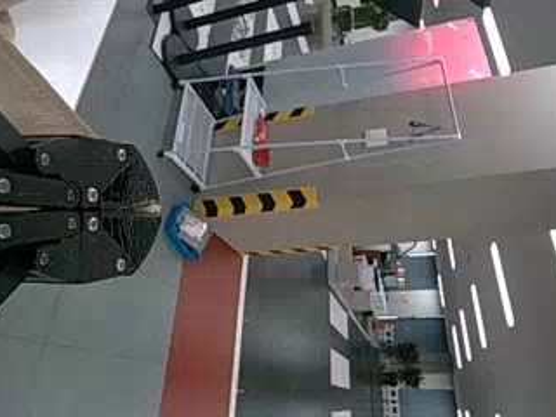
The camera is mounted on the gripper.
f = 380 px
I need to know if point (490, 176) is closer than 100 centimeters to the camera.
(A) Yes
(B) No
B
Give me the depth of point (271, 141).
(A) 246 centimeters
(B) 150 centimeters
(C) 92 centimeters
A
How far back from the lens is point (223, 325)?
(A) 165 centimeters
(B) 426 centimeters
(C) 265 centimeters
C
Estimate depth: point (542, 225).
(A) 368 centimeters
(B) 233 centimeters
B
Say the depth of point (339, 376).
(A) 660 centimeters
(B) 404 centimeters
A
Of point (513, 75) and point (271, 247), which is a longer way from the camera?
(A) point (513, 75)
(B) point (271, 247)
B
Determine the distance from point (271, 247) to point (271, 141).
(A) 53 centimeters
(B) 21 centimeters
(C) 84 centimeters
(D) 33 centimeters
C
